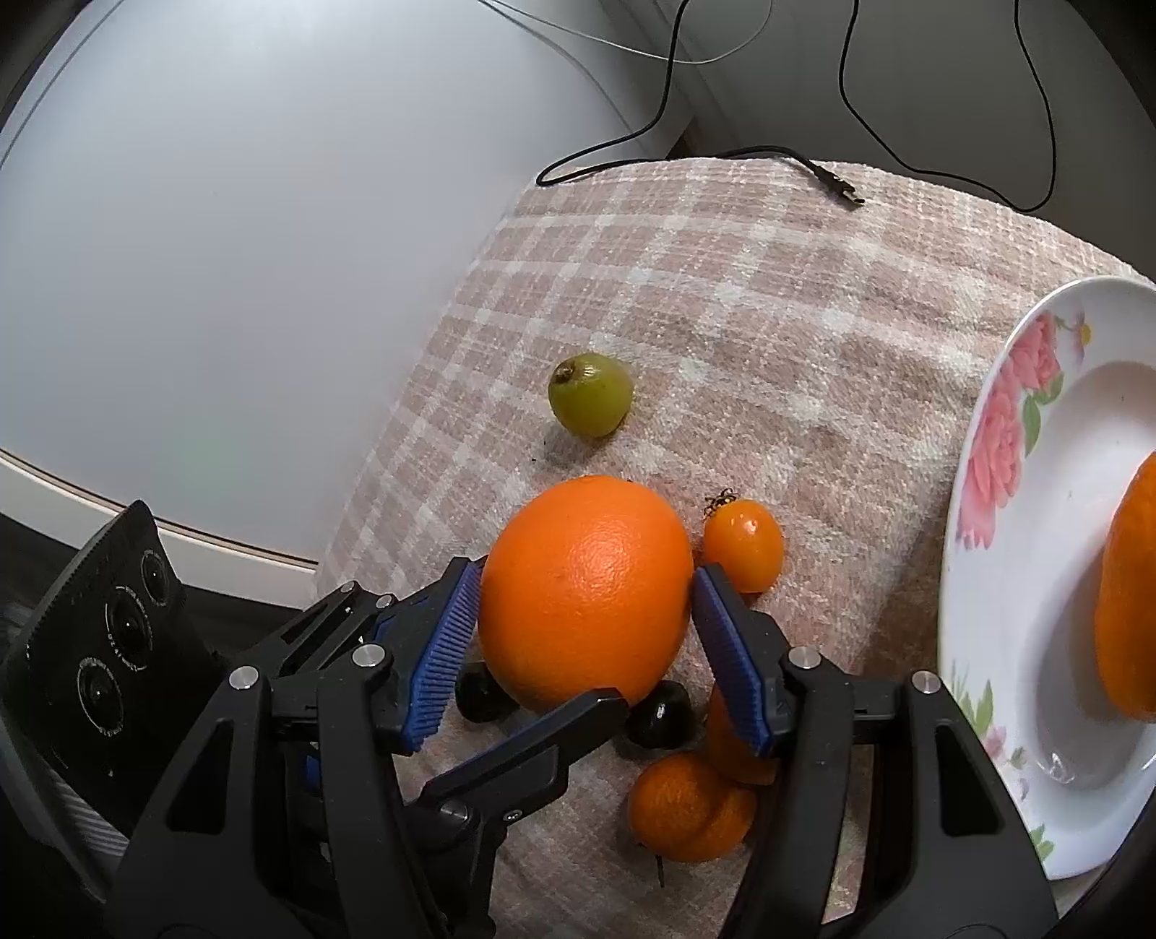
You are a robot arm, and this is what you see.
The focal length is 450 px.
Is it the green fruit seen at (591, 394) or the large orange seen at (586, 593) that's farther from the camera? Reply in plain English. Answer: Probably the green fruit.
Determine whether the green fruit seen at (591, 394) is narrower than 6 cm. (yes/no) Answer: Yes
